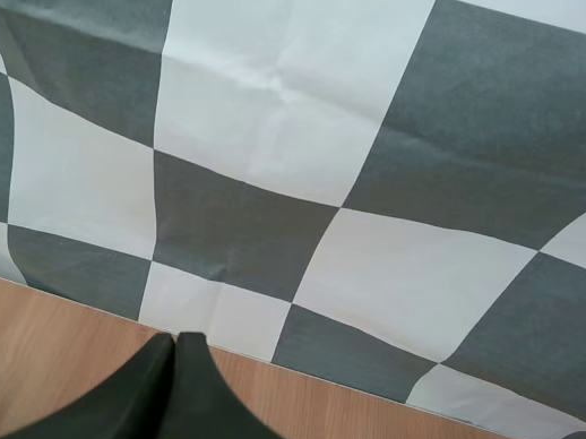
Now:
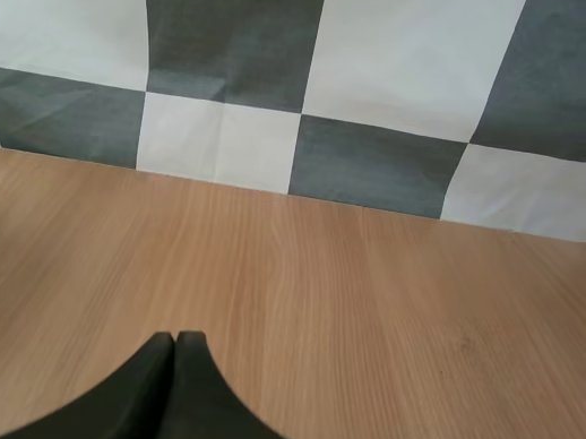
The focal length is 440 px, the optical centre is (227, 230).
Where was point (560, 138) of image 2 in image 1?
[523, 382]
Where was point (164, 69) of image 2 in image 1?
[169, 246]
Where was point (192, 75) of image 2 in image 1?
[195, 258]
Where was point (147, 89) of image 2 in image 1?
[153, 259]
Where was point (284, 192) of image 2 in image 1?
[267, 360]
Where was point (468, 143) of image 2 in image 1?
[439, 363]
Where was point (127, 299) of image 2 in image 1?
out of view
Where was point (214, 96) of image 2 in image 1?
[213, 276]
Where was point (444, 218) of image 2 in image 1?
[408, 404]
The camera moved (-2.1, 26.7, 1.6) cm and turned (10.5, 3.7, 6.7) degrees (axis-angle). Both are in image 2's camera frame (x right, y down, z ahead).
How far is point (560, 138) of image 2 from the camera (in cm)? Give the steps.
In image 1: (523, 382)
Lens distortion: small
With the camera's turn undone = (523, 382) rotated by (-10.5, -3.7, -6.7) degrees = (524, 434)
Shift in y = 434 - 138 = 296 px
Pixels from centre = 434 - 230 = 204 px
Depth = (focal length × move down - pixels from centre × move ahead) / shift = (440 × 26.7 - 204 × 1.6) / 296 = (11748 - 326.4) / 296 = 11421.6 / 296 = 38.6 cm
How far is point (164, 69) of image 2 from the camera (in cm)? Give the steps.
In image 1: (169, 246)
Lens distortion: small
With the camera's turn undone = (169, 246) rotated by (-10.5, -3.7, -6.7) degrees = (145, 337)
Shift in y = 337 - 69 = 268 px
Pixels from centre = 337 - 230 = 107 px
Depth = (focal length × move down - pixels from centre × move ahead) / shift = (440 × 26.7 - 107 × 1.6) / 268 = (11748 - 171.2) / 268 = 11576.8 / 268 = 43.2 cm
